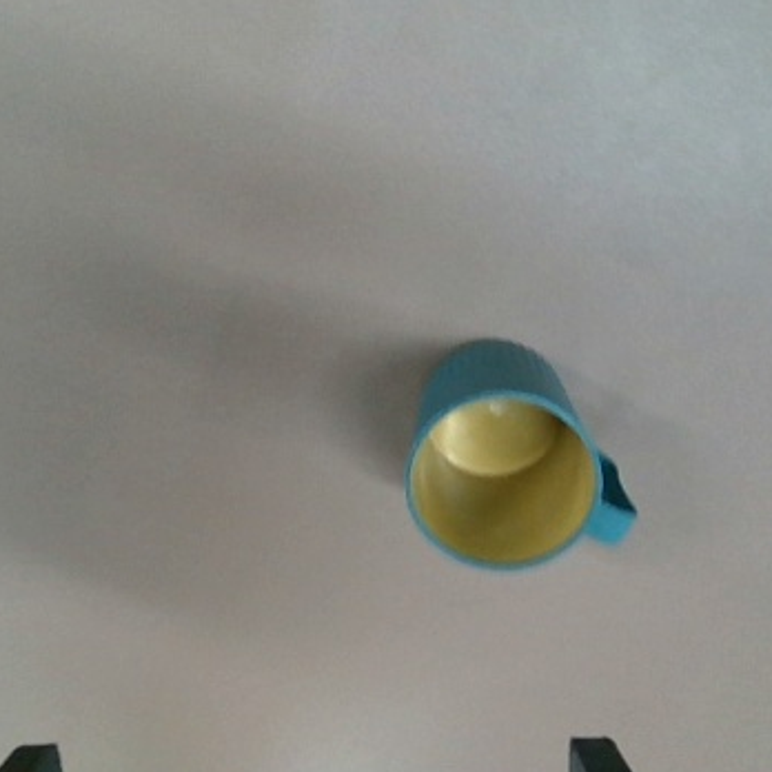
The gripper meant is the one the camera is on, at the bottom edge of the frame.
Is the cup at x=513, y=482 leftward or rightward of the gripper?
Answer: right
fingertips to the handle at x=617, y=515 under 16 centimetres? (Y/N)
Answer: N
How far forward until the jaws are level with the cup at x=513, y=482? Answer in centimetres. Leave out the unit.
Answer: 27.7
